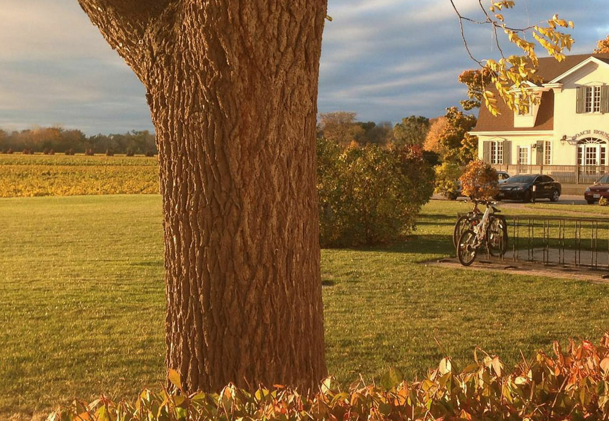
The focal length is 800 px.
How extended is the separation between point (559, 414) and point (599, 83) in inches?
1647

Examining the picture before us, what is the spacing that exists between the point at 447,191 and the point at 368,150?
1722 centimetres

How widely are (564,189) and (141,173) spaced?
25.5 meters

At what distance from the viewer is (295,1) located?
13.0 feet

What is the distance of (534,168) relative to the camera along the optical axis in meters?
44.8

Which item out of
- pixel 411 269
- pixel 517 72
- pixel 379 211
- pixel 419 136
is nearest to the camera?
pixel 517 72

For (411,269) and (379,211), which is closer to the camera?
(411,269)

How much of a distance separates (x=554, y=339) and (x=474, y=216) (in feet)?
23.8

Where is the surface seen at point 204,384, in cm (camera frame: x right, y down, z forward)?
(-51, 89, 418)

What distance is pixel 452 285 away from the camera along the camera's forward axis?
42.3 ft

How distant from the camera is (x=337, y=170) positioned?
18.8m

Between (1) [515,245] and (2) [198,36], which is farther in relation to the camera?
(1) [515,245]

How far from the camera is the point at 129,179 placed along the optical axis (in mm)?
49244

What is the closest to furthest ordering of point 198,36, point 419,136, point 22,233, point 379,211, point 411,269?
point 198,36, point 411,269, point 379,211, point 22,233, point 419,136

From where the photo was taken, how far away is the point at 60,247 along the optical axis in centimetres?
2009

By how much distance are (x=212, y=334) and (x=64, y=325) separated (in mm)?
6904

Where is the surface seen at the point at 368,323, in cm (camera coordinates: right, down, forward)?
(79, 140, 996)

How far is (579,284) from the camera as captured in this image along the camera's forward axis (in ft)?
41.6

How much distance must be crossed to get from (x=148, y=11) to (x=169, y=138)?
0.73 metres

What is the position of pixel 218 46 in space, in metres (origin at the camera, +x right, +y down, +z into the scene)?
(-0.42, -0.80, 3.91)

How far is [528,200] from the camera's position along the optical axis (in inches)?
1378

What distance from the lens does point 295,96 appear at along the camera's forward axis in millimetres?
4048

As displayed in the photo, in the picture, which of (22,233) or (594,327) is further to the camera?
(22,233)
